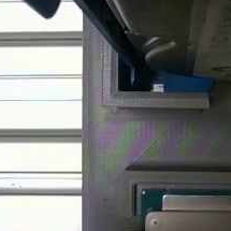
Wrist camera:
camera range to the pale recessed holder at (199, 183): 6.1 inches
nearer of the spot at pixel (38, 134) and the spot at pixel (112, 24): the spot at pixel (112, 24)
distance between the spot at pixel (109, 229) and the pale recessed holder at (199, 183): 1.6 inches
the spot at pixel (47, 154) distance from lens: 7.1 inches
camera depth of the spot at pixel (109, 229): 6.7 inches
